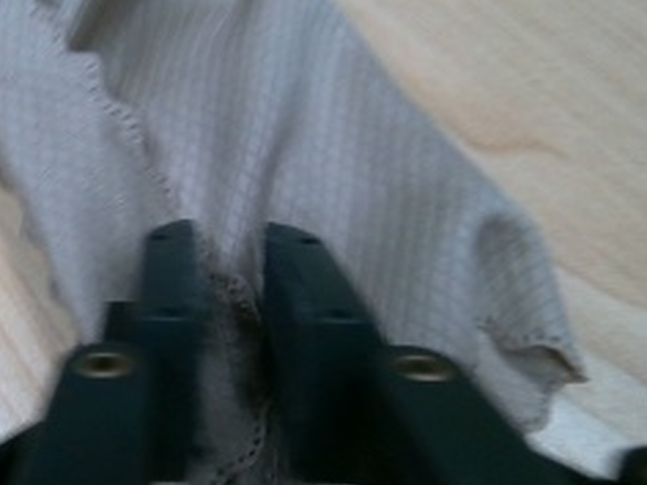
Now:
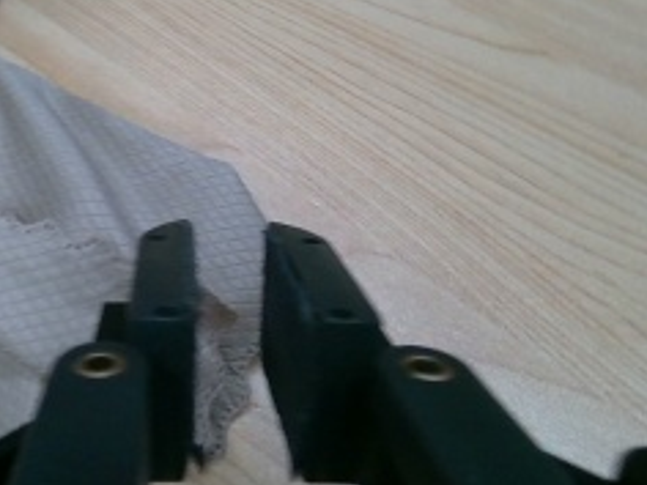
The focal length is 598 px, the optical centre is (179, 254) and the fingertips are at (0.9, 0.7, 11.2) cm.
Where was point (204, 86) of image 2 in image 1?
[510, 58]
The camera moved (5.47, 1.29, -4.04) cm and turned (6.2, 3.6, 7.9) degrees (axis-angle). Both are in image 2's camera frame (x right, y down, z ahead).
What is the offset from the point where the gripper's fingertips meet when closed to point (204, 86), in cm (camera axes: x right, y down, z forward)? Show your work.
Match in image 1: (510, 58)
Lens distortion: small
With the camera's turn undone = (510, 58) rotated by (-6.2, -3.6, -7.9) degrees = (430, 94)
Parallax in x = 430 − 204 = 226 px
Pixels from centre = 430 − 179 = 251 px
Depth = (focal length × move right − pixels from centre × move ahead) / parallax = (598 × 5.47 − 251 × (-4.04)) / 226 = (3271.06 − (-1014.04)) / 226 = 4285.1 / 226 = 19.0 cm
Right of the camera = (x − centre x) × depth / focal length = (204 − 179) × 19.0 / 598 = 0.8 cm
Down from the camera = (y − centre y) × depth / focal length = (86 − 254) × 19.0 / 598 = -5.3 cm
From the fingertips = (right, down, depth) − fingertips = (0.8, -5.3, 19.0) − (0.9, 0.7, 11.2) = (-0.1, -6.0, 7.8) cm
Is that point where the fingertips would close? no
